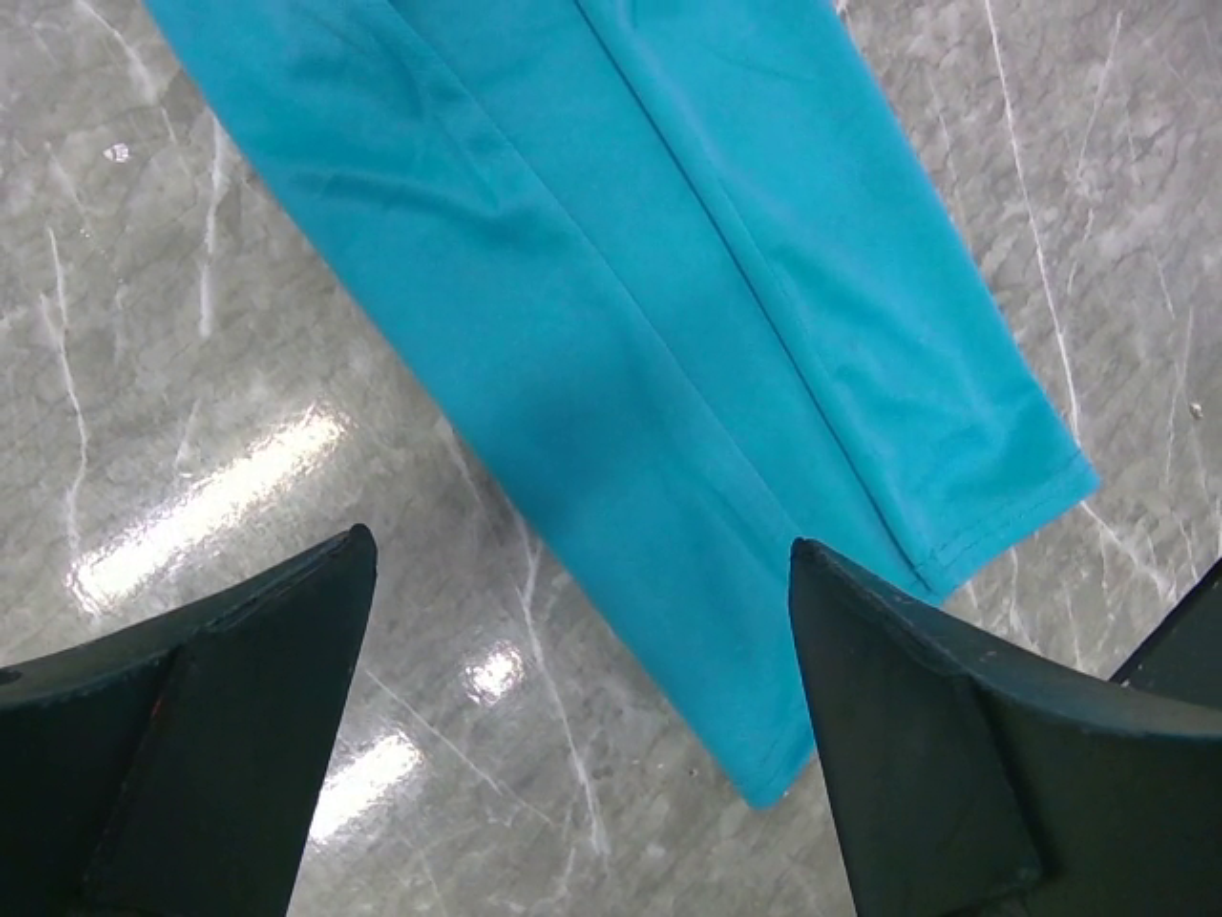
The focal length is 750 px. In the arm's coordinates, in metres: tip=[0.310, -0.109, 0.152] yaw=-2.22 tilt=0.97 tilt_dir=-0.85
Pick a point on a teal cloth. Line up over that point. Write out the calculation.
Teal cloth: at (646, 230)
Going straight down, the gripper lands at: (493, 529)
Gap right in the picture: about 0.058 m
Gap up in the picture: about 0.121 m
Picture right, in the arm's axes = (cos(yaw), sin(yaw)) = (cos(-2.22), sin(-2.22)) = (-0.605, -0.797)
Picture up, in the arm's axes = (-sin(yaw), cos(yaw)) = (0.797, -0.605)
Move = gap right * picture right + gap up * picture up = 0.058 * (-0.605, -0.797) + 0.121 * (0.797, -0.605) = (0.061, -0.119) m
Goal = tip + move = (0.310, -0.109) + (0.061, -0.119) = (0.371, -0.228) m
Distance to move = sqrt(0.061^2 + (-0.119)^2) = 0.134 m
Lined up before moving (within 0.02 m)? 0.134 >= 0.02, so no
